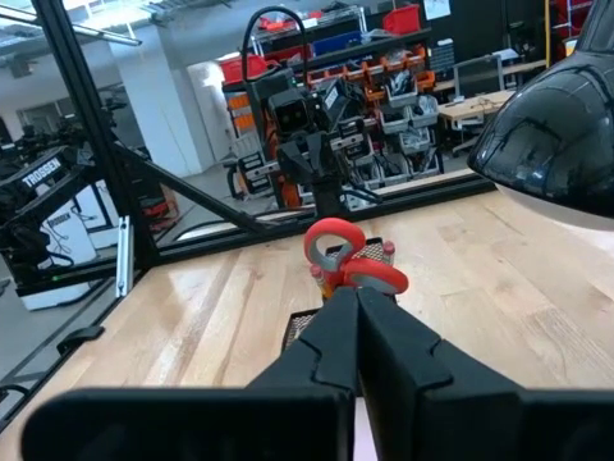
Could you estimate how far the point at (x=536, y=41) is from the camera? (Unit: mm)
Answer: 3460 mm
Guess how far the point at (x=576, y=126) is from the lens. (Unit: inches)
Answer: 8.2 in
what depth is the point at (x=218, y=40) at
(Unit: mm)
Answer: 4640 mm
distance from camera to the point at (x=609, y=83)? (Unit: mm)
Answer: 205 mm
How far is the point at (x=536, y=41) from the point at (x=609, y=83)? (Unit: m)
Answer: 4.022 m
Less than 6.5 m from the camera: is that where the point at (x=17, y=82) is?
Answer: Yes
